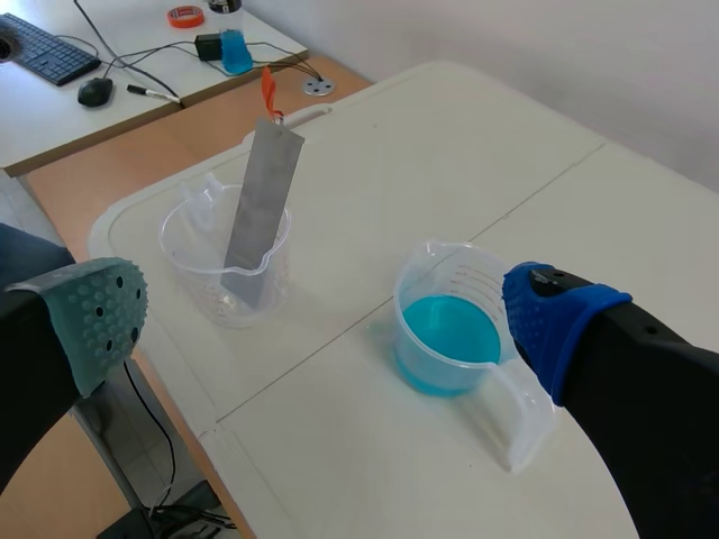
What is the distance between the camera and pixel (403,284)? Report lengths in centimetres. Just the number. 30.0
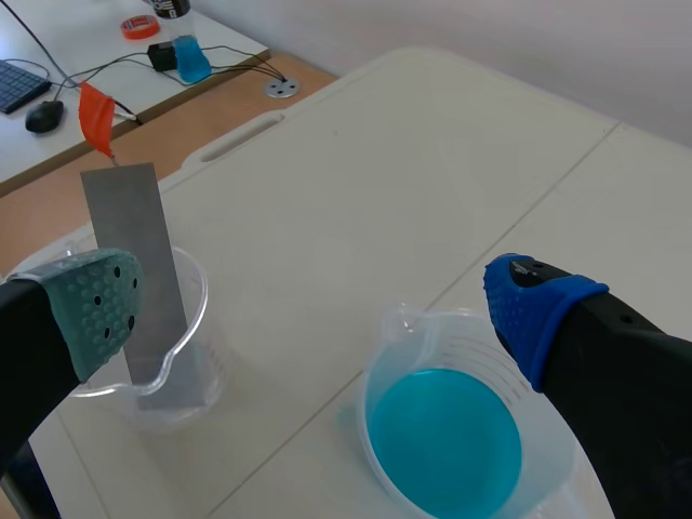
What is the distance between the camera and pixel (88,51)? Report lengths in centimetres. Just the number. 101.4
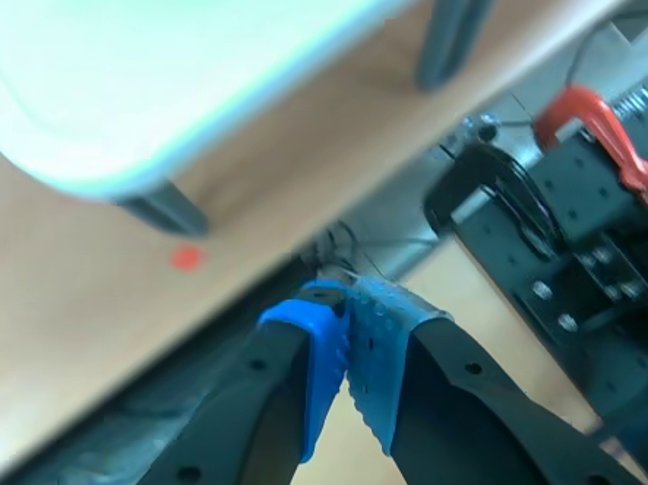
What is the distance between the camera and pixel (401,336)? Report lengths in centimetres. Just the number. 10.7
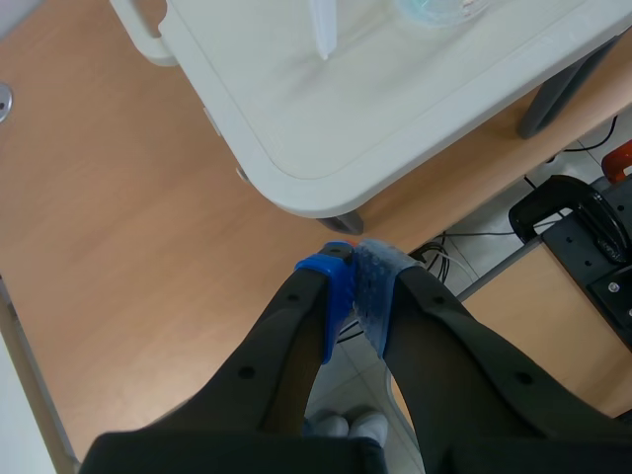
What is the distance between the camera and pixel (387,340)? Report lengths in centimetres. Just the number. 11.2
